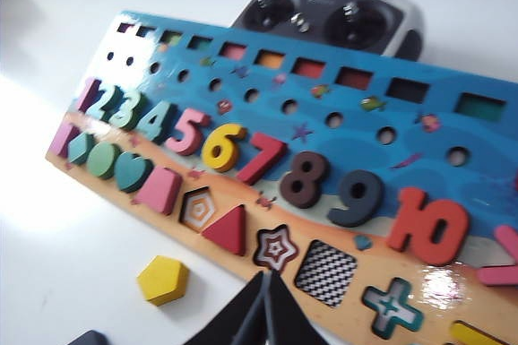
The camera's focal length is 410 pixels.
How wide is the yellow pentagon, so I know how far to open the claw?
[1] 34 mm
[2] 56 mm
[3] 21 mm
-> 1
If I'm looking through this camera, how far away is the yellow pentagon?
[1] 288 mm
[2] 619 mm
-> 1
